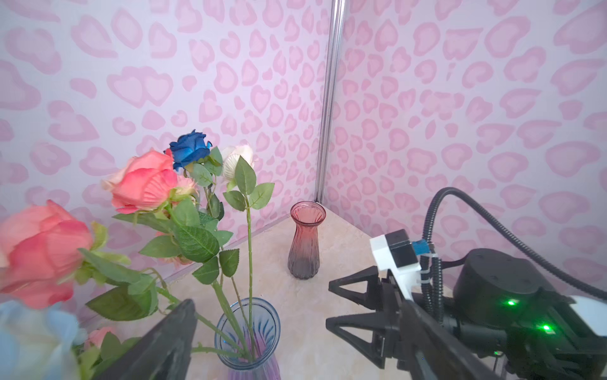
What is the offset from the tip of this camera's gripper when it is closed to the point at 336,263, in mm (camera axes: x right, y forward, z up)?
(141, 626, -183)

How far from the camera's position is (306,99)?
78.6 cm

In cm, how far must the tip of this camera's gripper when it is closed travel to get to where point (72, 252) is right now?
20.8

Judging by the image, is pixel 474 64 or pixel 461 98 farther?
pixel 461 98

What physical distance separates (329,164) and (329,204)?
19.3cm

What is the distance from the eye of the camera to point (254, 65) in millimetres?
616

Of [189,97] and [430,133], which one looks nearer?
[189,97]

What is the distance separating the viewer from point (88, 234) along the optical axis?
7.92 inches

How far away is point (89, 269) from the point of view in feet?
0.643

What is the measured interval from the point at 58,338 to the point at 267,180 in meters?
0.706

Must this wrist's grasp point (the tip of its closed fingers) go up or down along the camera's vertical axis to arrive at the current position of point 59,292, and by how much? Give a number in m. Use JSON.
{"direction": "down", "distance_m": 0.030}

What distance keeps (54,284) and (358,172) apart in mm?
839

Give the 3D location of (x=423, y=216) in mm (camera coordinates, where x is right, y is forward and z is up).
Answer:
(438, 725, -85)

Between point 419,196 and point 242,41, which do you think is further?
point 419,196

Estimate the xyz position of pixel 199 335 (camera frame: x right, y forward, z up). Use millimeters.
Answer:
(-236, 524, -336)

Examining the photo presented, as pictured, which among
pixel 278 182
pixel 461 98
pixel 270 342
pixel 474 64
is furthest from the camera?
pixel 278 182

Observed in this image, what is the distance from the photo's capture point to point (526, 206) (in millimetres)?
530

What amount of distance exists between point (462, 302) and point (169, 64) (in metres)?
0.667

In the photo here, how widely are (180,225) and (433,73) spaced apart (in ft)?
2.314

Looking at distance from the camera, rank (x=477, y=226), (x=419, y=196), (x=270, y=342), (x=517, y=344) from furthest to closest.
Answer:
(x=419, y=196) > (x=477, y=226) > (x=270, y=342) > (x=517, y=344)

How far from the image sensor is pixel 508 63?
48.1cm

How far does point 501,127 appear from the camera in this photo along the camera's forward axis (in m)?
0.521

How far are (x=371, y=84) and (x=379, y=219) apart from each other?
473 mm

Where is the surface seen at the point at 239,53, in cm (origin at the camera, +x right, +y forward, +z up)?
(-15.3, 57.8, 34.5)

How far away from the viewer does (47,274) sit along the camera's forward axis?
167 millimetres

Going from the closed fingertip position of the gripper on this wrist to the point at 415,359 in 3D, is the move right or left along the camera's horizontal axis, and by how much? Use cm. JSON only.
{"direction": "right", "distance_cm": 4.7}

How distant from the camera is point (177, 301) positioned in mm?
262
